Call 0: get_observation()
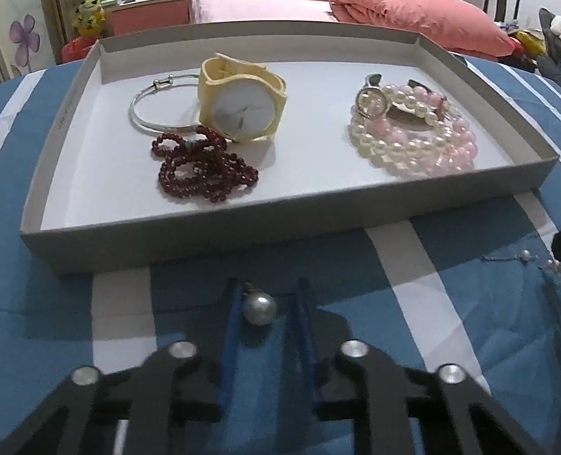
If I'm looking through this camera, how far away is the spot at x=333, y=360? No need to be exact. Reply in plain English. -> The camera sees the spot at x=333, y=360 at a depth of 3 inches.
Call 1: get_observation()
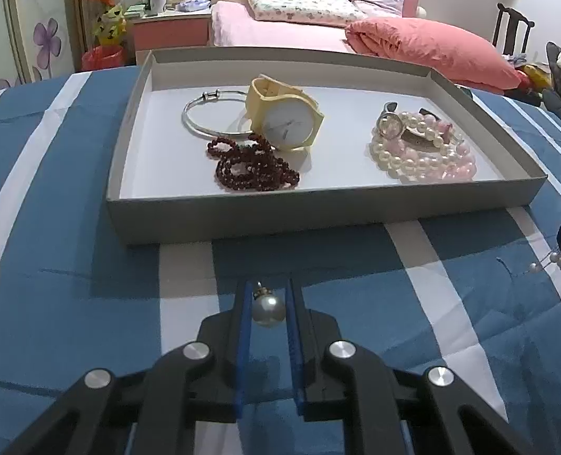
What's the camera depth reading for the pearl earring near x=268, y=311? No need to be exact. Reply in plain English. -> The camera's distance to the pearl earring near x=268, y=311 comes out to 4 inches.
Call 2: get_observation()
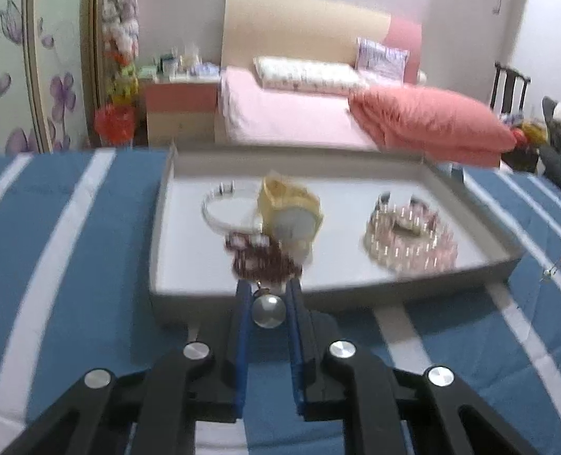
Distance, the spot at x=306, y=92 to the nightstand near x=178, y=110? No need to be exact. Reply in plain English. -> The segment joining the spot at x=306, y=92 and the nightstand near x=178, y=110 has a length of 29 inches.
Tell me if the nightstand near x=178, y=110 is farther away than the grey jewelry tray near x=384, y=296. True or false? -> true
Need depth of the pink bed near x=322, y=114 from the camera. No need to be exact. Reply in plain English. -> Measured from the camera, the pink bed near x=322, y=114 is 56 inches away.
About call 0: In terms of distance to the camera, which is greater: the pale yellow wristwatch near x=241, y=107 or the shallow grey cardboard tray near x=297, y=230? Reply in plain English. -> Out of the pale yellow wristwatch near x=241, y=107 and the shallow grey cardboard tray near x=297, y=230, the one further from the camera is the pale yellow wristwatch.
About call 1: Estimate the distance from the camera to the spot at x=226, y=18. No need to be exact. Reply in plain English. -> Seen from the camera, the spot at x=226, y=18 lies at a depth of 54 inches.
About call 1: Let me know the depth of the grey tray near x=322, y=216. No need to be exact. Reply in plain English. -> From the lens, the grey tray near x=322, y=216 is about 7 inches away.
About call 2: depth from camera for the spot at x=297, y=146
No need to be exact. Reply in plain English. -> The estimated depth of the spot at x=297, y=146 from the camera is 14 inches.
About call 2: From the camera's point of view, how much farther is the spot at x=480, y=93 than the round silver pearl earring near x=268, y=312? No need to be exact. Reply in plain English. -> The offset in depth of the spot at x=480, y=93 relative to the round silver pearl earring near x=268, y=312 is 88 inches.
